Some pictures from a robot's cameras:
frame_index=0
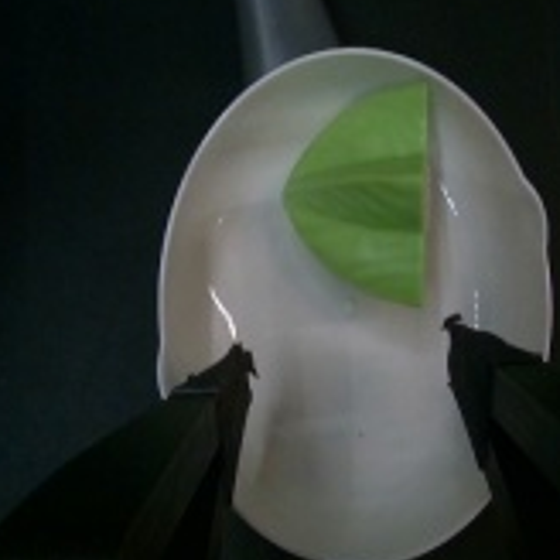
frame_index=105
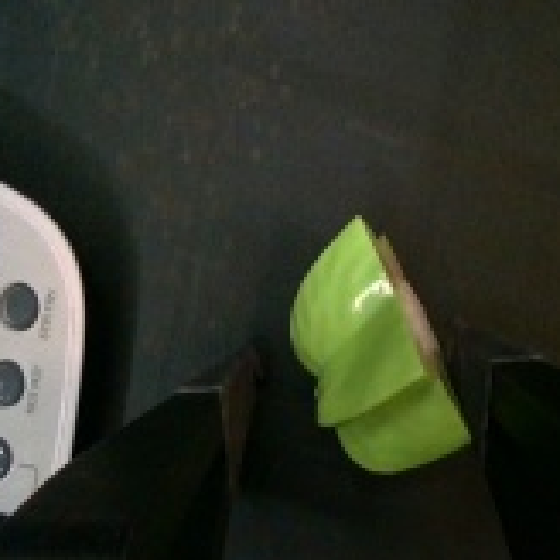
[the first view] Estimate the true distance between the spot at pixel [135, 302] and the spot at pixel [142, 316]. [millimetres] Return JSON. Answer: {"result_mm": 4}
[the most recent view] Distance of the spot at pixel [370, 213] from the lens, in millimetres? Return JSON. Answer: {"result_mm": 135}
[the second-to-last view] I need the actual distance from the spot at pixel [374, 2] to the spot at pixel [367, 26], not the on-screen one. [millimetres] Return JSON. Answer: {"result_mm": 7}
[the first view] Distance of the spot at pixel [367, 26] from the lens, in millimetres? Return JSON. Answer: {"result_mm": 178}
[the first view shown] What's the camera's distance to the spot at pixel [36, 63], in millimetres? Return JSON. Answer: {"result_mm": 180}
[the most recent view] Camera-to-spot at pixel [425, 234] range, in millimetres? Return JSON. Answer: {"result_mm": 134}
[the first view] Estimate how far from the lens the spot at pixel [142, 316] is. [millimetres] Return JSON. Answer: {"result_mm": 173}
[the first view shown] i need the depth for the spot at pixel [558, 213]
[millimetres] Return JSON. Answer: {"result_mm": 172}
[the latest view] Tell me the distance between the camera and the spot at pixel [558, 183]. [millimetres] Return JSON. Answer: {"result_mm": 131}
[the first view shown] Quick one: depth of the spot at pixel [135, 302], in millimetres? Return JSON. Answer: {"result_mm": 173}
